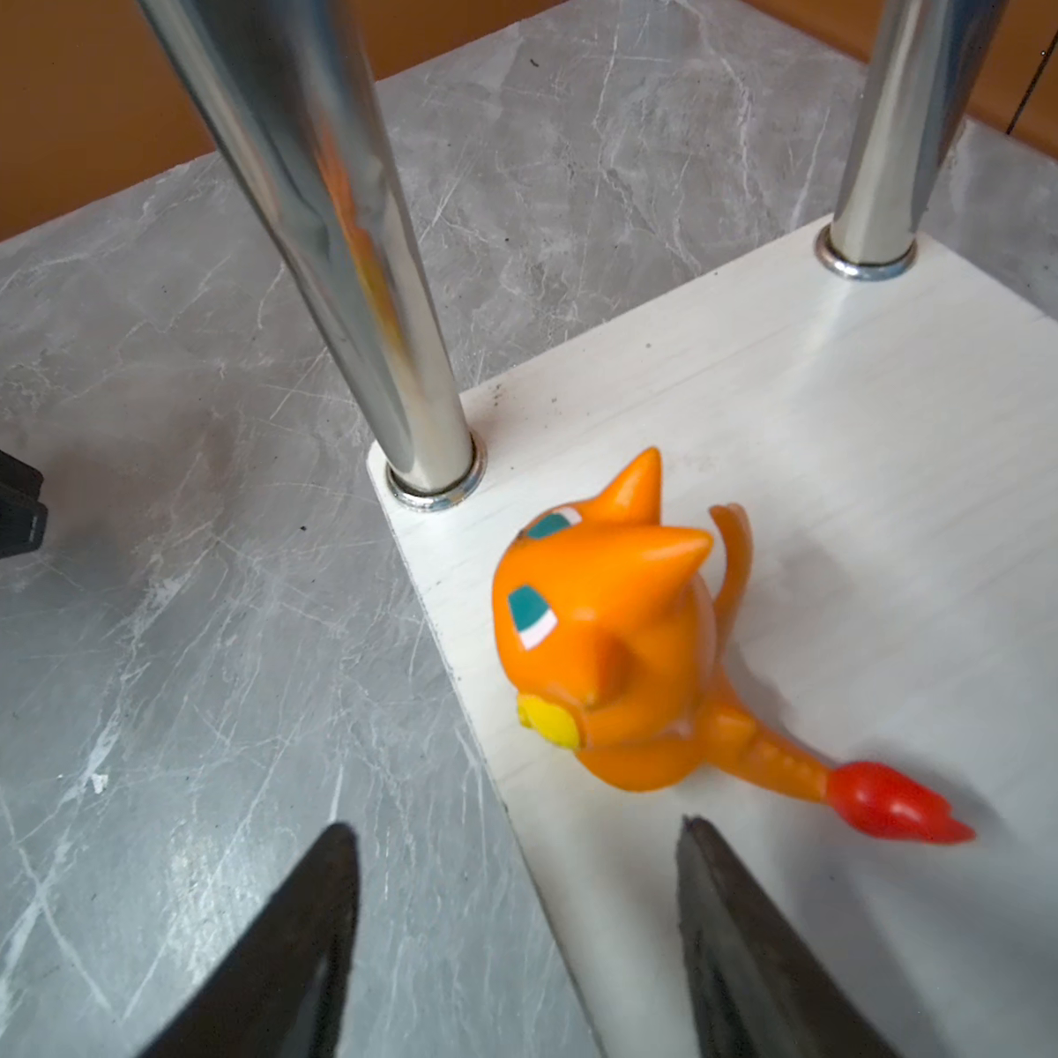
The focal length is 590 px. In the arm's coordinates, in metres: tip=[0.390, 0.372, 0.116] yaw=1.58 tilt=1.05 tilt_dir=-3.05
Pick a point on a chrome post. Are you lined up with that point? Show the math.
Chrome post: at (370, 277)
Going straight down, the gripper lands at: (533, 868)
Error right in the picture ≈ -0.023 m
Error up in the picture ≈ 0.093 m
Picture right, in the arm's axes = (cos(yaw), sin(yaw)) = (cos(1.58), sin(1.58)) = (-0.009, 1.000)
Picture up, in the arm's axes = (-sin(yaw), cos(yaw)) = (-1.000, -0.009)
Move = error right × picture right + error up × picture up = -0.023 × (-0.009, 1.000) + 0.093 × (-1.000, -0.009) = (-0.093, -0.024) m
New position = tip + move = (0.390, 0.372) + (-0.093, -0.024) = (0.297, 0.348) m
Distance to move = √((-0.093)² + (-0.024)²) = 0.096 m
Lined up (within 0.02 m)? 0.096 ≥ 0.02, so no
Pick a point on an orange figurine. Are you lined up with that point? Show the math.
Orange figurine: at (607, 641)
Going straight down, the gripper lands at: (533, 868)
Error right in the picture ≈ 0.017 m
Error up in the picture ≈ 0.023 m
Picture right, in the arm's axes = (cos(yaw), sin(yaw)) = (cos(1.58), sin(1.58)) = (-0.009, 1.000)
Picture up, in the arm's axes = (-sin(yaw), cos(yaw)) = (-1.000, -0.009)
Move = error right × picture right + error up × picture up = 0.017 × (-0.009, 1.000) + 0.023 × (-1.000, -0.009) = (-0.023, 0.017) m
New position = tip + move = (0.390, 0.372) + (-0.023, 0.017) = (0.367, 0.389) m
Distance to move = √((-0.023)² + 0.017²) = 0.029 m
Lined up (within 0.02 m)? 0.029 ≥ 0.02, so no
